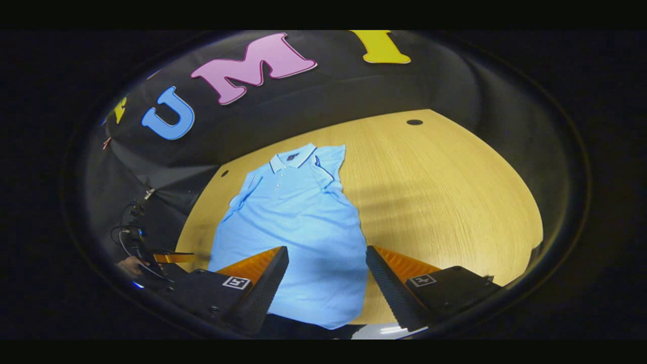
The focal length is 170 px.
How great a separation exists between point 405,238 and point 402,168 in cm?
19.0

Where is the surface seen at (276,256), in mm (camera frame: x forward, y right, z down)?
(120, -40, 67)

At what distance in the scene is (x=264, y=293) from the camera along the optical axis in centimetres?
7.2

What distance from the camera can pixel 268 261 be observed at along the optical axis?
10.9 centimetres

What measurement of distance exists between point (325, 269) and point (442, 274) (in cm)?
22.1

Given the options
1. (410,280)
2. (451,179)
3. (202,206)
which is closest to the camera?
(410,280)

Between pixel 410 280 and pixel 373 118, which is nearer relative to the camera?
pixel 410 280

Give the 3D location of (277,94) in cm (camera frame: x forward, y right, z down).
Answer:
(47.1, -16.7, -37.2)

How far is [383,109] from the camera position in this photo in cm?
56.5

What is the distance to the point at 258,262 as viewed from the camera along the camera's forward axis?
0.10m

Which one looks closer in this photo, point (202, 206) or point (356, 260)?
point (356, 260)

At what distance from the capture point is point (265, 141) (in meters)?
0.68

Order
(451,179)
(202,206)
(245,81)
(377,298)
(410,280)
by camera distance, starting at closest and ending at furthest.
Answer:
(410,280) → (377,298) → (451,179) → (245,81) → (202,206)

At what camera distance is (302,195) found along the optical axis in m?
0.39

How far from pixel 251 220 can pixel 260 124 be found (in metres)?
0.45

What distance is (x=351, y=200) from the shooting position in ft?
1.11

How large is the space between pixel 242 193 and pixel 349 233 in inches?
14.53

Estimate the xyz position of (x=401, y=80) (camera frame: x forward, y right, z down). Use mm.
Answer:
(427, 287, -447)

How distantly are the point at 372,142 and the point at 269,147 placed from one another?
0.48m

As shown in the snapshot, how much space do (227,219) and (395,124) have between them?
67.0 centimetres

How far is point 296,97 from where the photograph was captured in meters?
0.50

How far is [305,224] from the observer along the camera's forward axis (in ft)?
1.09

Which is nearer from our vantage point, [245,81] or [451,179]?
[451,179]
